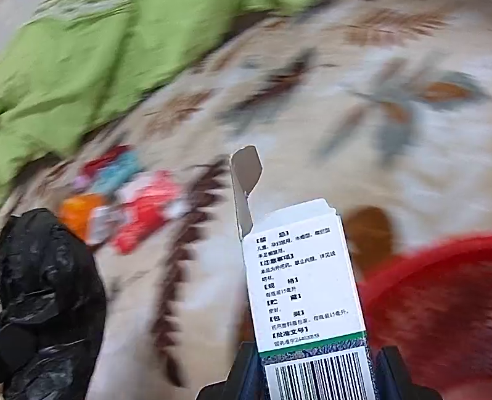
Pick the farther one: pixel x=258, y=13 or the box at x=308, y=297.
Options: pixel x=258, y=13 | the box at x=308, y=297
pixel x=258, y=13

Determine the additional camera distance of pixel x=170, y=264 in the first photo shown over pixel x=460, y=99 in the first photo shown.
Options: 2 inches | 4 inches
2 inches

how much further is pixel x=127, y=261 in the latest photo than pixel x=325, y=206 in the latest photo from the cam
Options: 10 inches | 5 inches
10 inches

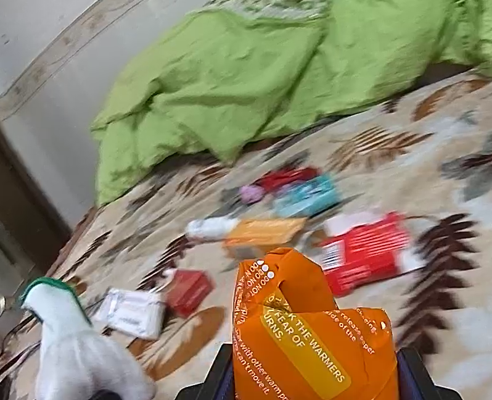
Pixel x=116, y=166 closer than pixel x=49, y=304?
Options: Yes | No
No

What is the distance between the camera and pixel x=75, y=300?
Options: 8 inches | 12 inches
8 inches

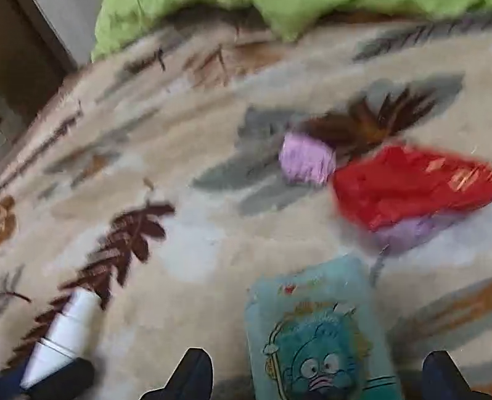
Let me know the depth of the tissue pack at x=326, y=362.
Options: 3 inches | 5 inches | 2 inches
5 inches

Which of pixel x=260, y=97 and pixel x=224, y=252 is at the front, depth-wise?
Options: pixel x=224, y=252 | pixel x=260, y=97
pixel x=224, y=252

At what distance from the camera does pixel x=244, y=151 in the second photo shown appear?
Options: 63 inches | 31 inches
31 inches

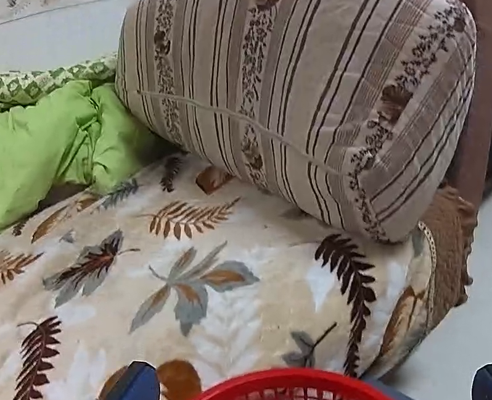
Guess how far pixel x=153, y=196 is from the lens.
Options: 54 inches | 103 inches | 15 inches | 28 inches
28 inches

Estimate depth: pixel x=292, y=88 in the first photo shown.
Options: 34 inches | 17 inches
17 inches

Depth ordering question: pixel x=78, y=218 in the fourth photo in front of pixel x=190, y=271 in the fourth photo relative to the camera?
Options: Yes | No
No

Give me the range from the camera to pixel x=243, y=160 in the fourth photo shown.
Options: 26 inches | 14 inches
26 inches

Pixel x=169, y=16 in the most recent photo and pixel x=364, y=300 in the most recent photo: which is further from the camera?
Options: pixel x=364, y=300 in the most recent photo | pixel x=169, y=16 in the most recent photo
pixel x=169, y=16 in the most recent photo

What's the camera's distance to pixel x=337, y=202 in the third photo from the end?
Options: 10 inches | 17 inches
17 inches

